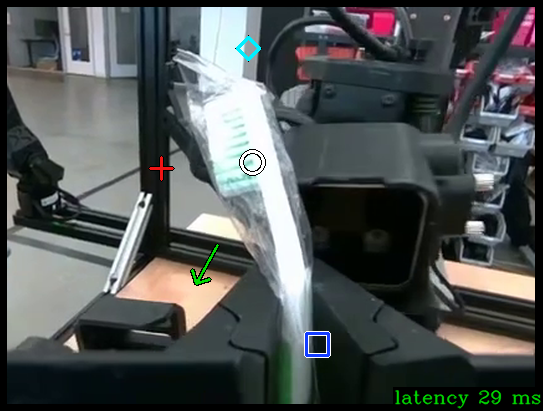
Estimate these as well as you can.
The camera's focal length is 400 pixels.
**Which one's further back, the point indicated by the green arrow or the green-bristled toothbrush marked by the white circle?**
point indicated by the green arrow

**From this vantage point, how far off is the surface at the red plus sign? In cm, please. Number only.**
58.3

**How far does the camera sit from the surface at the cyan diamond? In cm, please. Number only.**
463.9

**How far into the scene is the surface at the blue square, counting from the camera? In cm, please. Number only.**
8.5

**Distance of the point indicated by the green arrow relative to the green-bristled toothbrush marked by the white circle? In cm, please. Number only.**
50.7

